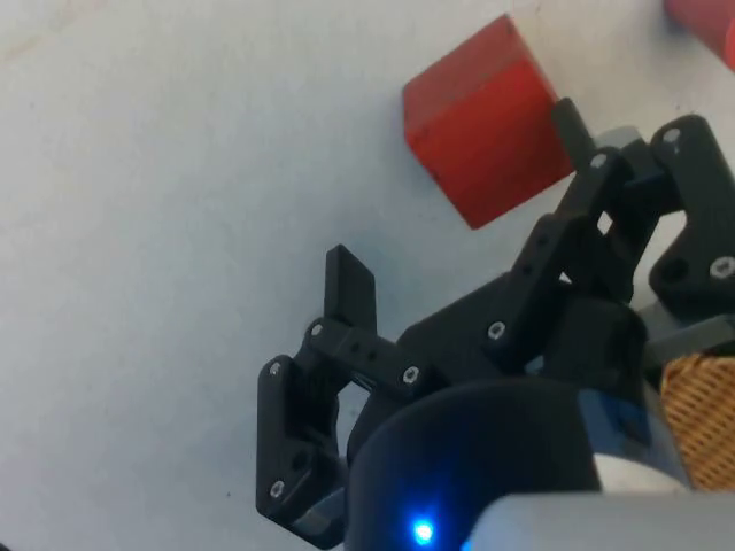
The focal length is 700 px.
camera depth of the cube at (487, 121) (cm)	23
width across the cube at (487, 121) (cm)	5
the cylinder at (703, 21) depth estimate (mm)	229
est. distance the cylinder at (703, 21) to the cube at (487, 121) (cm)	8
